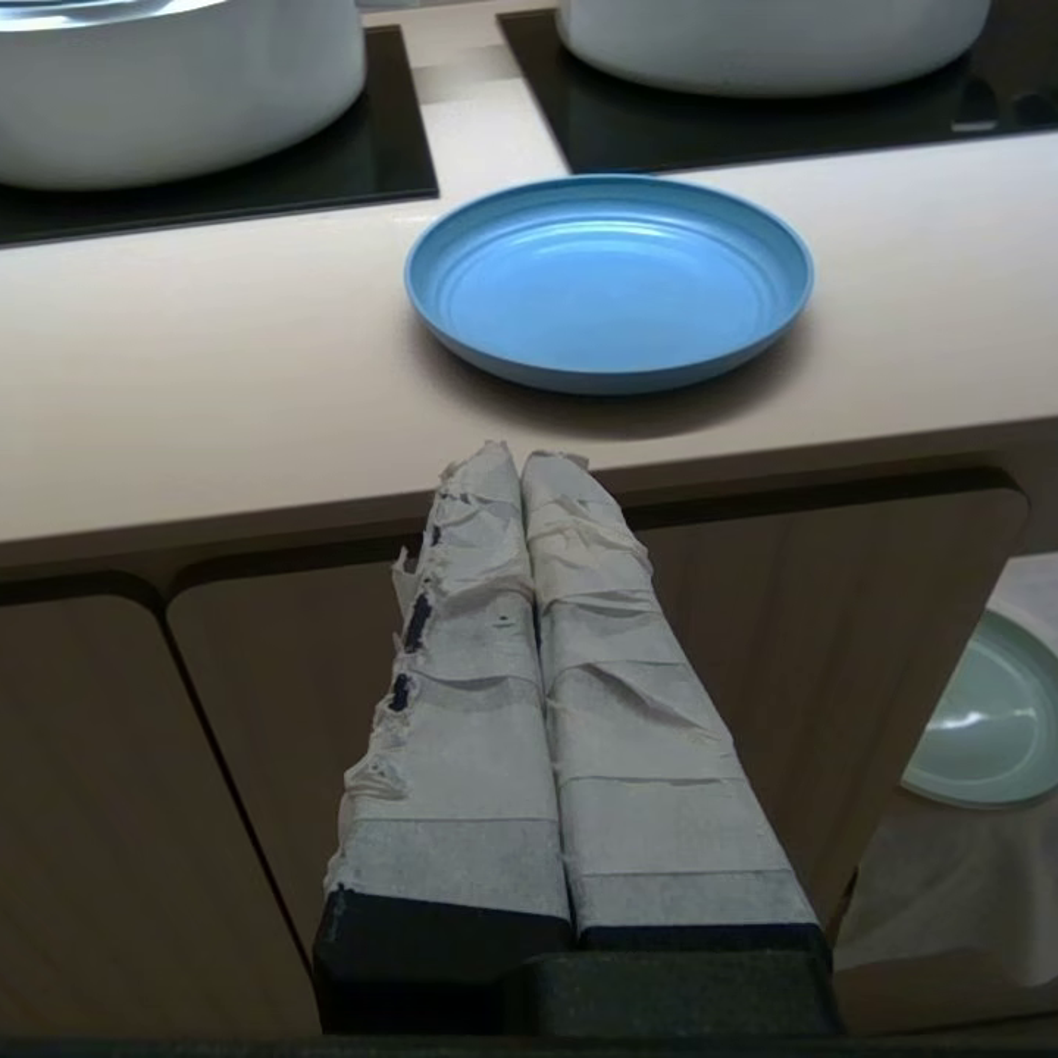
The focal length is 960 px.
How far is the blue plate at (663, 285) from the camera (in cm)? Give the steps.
Real span ≈ 19.4 cm
Edge pixels: (407, 285), (811, 285)
Span in the image = 811 - 407 = 404 px
Distance from the camera = focal length * real span / span in the image = 960 * 19.4 / 404 = 46.1 cm
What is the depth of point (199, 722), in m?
0.48
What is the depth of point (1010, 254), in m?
0.50
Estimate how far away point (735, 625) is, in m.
0.47
